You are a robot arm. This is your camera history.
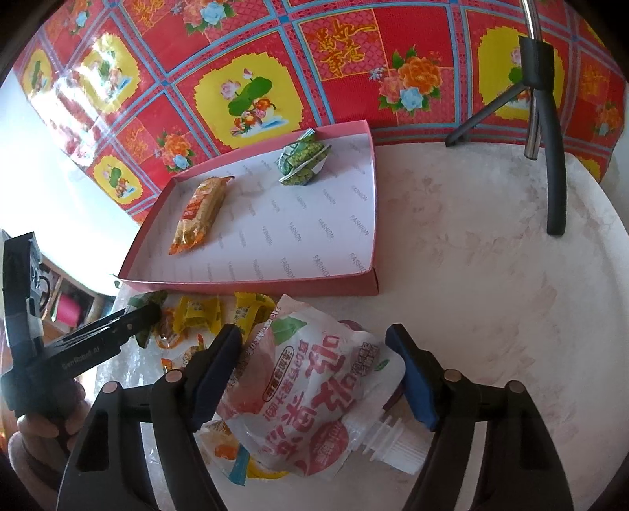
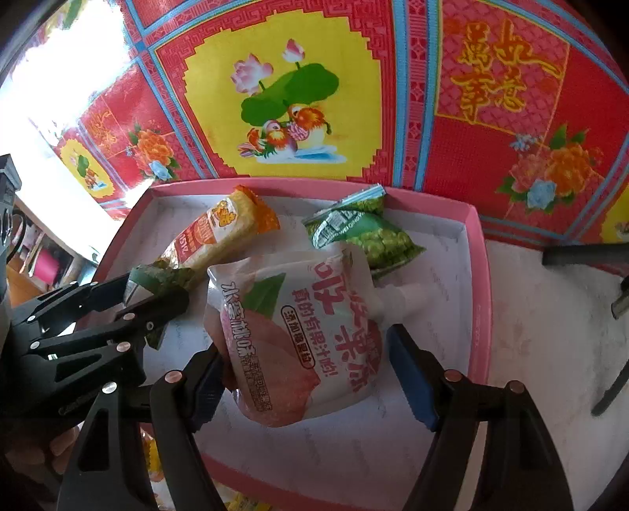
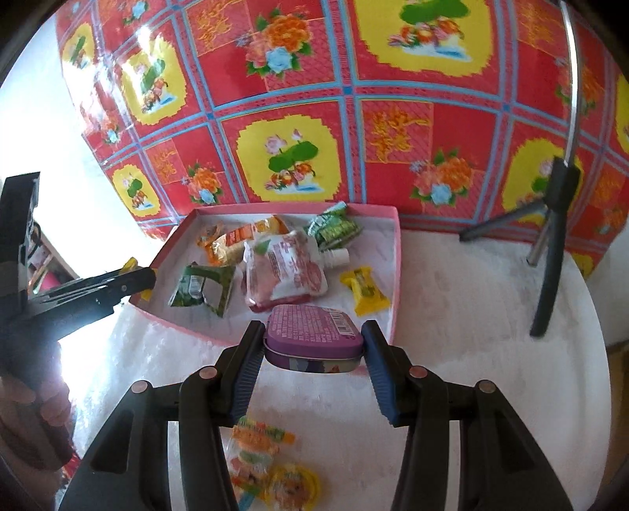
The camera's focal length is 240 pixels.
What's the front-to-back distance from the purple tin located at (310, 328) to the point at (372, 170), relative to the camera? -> 11.5 centimeters
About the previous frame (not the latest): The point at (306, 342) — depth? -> 8.6 centimeters
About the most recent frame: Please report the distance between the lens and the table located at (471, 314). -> 18.2 centimeters
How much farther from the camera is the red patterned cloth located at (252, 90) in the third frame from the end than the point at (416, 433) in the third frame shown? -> 14.3 centimeters
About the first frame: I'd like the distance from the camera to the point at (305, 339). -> 9.2 centimeters
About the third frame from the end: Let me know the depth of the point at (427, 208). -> 16.9 centimeters
